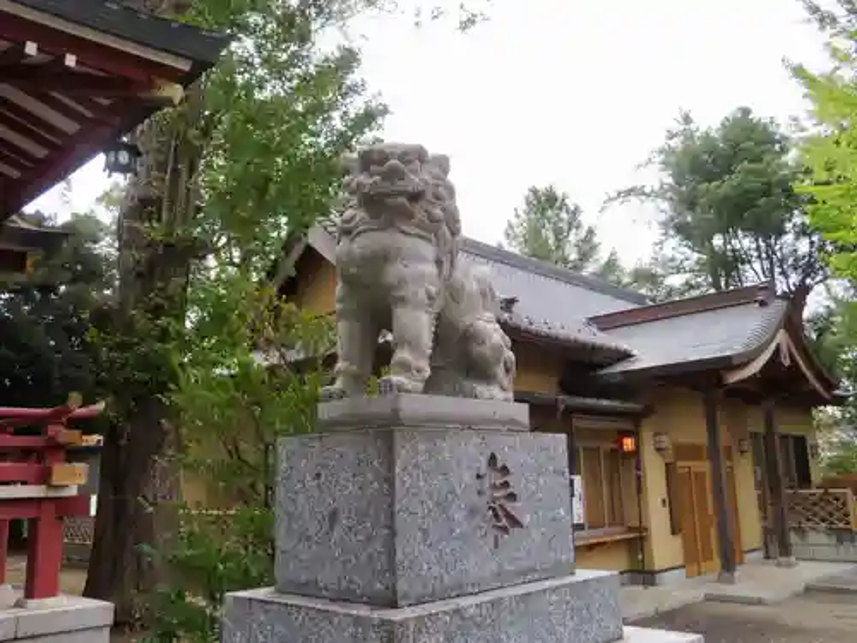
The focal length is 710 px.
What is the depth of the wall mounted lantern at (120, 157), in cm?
450.4
